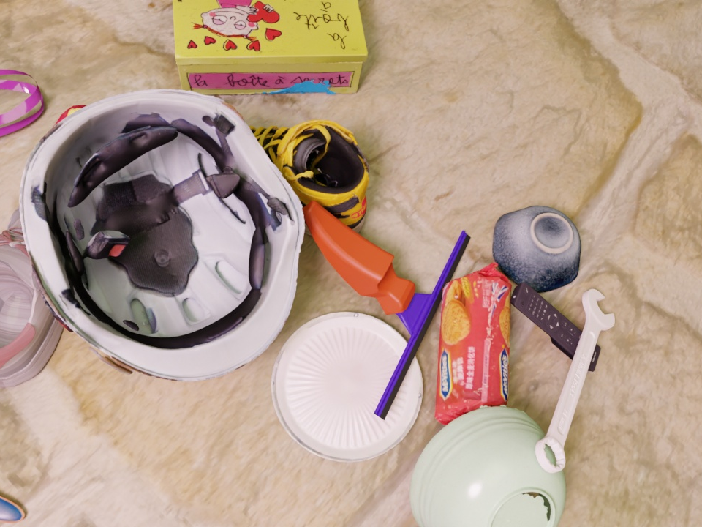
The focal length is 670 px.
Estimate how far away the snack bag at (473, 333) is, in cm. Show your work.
Opposite edges: (477, 270), (472, 411)
Real size ~ 14.6 cm
Size in the image = sqrt((477 - 472)**2 + (411 - 270)**2) = 141 px
Distance from the camera = focal length * real size / size in the image = 670 * 14.6 / 141 = 69.4 cm
